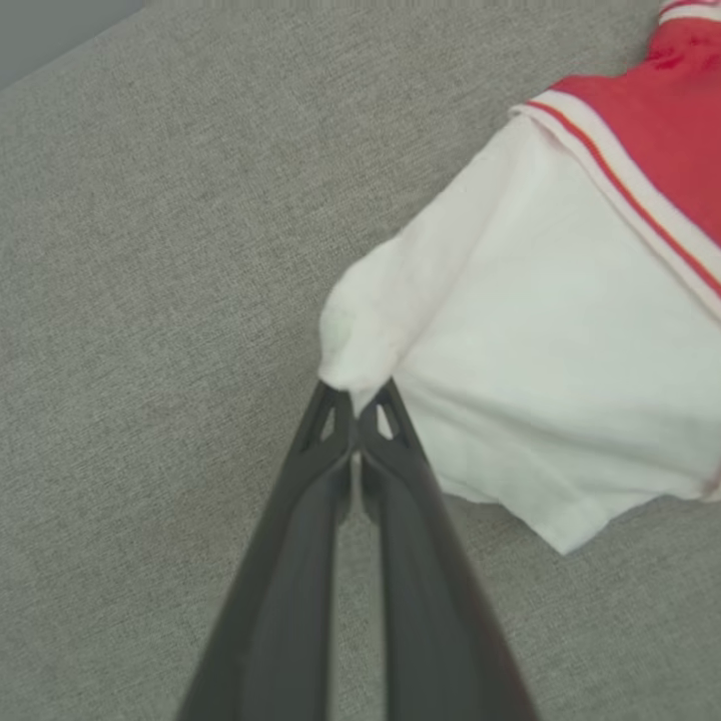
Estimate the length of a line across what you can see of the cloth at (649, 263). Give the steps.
Actual size ≈ 14.7 cm
Opposite edges: (649, 52), (649, 497)
Apparent size = 497 - 52 = 445 px
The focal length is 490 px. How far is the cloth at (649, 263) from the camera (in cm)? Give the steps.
Depth = focal length * actual size / apparent size = 490 * 14.7 / 445 = 16.2 cm
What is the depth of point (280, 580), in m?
0.061
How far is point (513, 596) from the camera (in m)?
0.157
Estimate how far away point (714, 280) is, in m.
0.142
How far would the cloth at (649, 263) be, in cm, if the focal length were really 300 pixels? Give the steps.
Depth = focal length * actual size / apparent size = 300 * 14.7 / 445 = 9.9 cm
